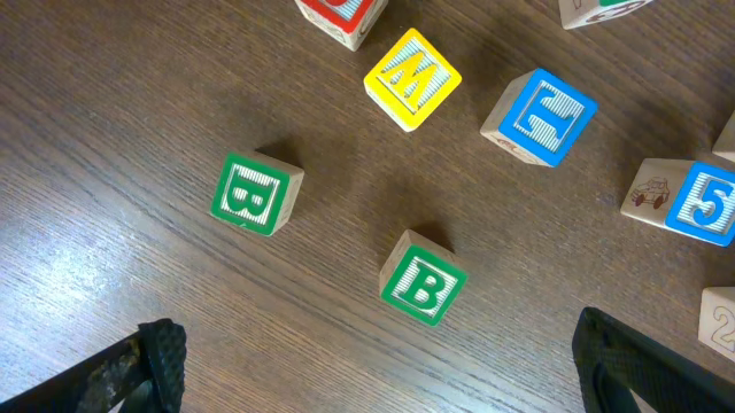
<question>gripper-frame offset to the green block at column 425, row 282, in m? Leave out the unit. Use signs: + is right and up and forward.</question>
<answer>0.026, -0.032, 0.065</answer>
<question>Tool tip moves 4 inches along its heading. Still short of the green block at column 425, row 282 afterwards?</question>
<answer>no</answer>
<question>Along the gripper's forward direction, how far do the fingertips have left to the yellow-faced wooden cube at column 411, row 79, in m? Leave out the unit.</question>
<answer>0.088</answer>
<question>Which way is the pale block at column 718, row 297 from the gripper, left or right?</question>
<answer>right</answer>
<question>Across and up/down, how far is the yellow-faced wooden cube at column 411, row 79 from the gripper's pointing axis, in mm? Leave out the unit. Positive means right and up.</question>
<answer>18, 52</answer>
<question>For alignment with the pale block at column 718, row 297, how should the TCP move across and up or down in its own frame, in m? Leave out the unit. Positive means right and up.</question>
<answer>0.176, -0.050</answer>
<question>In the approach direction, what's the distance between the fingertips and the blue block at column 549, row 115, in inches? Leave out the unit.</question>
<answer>3.3</answer>
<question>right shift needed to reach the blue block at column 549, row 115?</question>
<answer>yes</answer>
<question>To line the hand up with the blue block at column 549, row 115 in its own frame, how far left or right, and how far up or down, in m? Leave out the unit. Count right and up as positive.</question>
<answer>0.075, 0.039</answer>
